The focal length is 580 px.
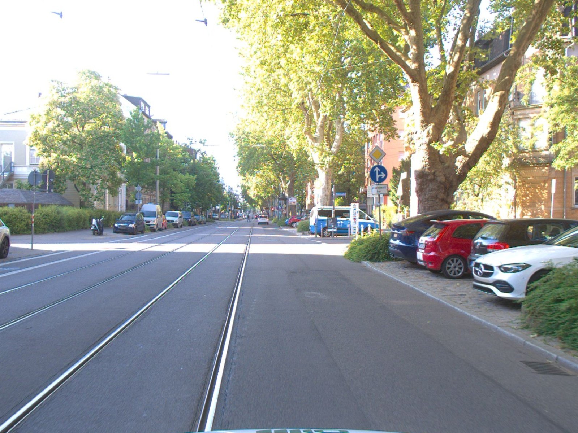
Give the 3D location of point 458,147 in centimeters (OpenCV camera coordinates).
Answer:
(565, -220, 1963)

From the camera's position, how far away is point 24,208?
3974 centimetres

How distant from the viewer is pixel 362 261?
1947cm

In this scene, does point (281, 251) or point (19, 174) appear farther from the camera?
point (19, 174)

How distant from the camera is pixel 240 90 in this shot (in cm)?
4867

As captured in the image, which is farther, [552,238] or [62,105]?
[62,105]

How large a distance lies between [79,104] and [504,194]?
116ft

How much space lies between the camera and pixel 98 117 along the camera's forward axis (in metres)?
50.8

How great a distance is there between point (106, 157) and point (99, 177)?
3.38m

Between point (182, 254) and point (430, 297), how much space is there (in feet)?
40.5

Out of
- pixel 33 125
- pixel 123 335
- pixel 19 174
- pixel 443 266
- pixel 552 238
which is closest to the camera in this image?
pixel 123 335

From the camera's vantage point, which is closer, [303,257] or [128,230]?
[303,257]

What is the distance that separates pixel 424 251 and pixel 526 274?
5488 millimetres

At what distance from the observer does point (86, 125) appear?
50906 mm

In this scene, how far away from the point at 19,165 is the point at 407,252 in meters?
50.0

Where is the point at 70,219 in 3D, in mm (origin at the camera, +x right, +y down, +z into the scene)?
(-16413, 212, 43414)

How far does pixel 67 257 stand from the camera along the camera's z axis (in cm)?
2123

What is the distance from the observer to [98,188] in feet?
162

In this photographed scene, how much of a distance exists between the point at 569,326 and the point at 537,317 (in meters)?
0.79

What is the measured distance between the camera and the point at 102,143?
51.8m

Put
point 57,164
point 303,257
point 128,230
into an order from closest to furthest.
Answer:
point 303,257
point 128,230
point 57,164

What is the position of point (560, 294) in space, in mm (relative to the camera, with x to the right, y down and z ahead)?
(3594, 991, 7841)

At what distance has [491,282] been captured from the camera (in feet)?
33.6
